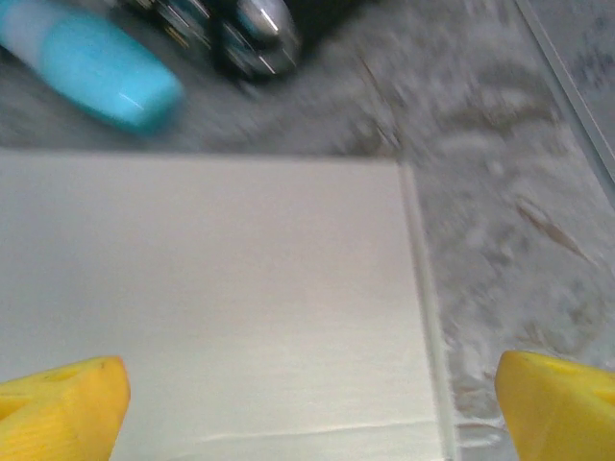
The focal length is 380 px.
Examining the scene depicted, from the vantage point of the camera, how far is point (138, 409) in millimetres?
128

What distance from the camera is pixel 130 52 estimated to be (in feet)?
0.560

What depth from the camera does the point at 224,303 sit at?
0.145 m

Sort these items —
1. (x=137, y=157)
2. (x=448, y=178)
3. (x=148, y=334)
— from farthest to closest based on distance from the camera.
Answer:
(x=448, y=178)
(x=137, y=157)
(x=148, y=334)

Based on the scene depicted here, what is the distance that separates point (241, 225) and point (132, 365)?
0.066 m

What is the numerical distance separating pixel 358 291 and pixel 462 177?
0.117 meters

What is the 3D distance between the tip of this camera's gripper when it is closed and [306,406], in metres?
0.051

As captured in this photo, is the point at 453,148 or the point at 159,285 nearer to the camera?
the point at 159,285

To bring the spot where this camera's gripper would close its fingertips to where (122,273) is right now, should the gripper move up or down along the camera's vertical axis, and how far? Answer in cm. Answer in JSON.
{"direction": "up", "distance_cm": 1.9}

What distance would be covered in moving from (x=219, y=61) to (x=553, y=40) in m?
0.266

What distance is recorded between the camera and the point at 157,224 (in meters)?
0.151

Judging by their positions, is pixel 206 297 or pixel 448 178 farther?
pixel 448 178

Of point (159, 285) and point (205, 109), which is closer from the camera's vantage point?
point (159, 285)

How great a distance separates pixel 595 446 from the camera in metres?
0.064

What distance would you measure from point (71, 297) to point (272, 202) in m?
0.085

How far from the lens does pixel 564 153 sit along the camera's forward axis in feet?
0.816

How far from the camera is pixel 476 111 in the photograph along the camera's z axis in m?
0.250

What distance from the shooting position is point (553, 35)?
0.979ft

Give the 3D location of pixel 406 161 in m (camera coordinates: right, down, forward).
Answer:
(0.059, -0.042, 0.225)

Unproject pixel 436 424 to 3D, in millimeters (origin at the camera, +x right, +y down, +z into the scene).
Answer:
(48, 73, 141)

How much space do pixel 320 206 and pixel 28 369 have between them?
0.402 ft

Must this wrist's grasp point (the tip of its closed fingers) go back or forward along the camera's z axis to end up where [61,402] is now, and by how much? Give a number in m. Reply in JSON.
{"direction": "back", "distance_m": 0.022}

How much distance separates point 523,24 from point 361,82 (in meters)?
0.161

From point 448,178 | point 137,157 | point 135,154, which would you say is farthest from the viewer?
point 448,178

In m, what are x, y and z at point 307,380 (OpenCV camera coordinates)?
(0.000, 0.056, 0.139)

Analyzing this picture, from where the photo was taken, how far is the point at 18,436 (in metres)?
0.062

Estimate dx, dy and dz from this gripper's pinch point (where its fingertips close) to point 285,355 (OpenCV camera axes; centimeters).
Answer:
(-1.0, 1.2, 4.8)
